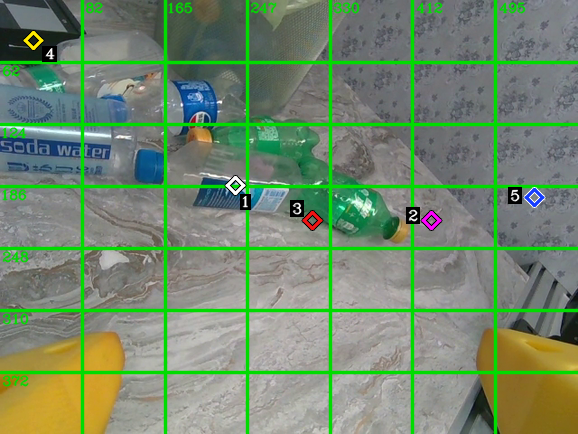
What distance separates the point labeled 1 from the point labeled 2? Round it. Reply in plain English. Roughly 36 cm in a straight line.
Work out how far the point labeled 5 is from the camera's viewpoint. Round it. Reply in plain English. Somewhere near 64 cm.
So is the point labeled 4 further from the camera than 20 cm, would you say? Yes.
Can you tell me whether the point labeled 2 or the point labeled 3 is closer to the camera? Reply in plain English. The point labeled 3, by the look of it.
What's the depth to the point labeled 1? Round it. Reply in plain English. 34 cm.
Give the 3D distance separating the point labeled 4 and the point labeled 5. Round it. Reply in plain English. The distance is about 77 cm.
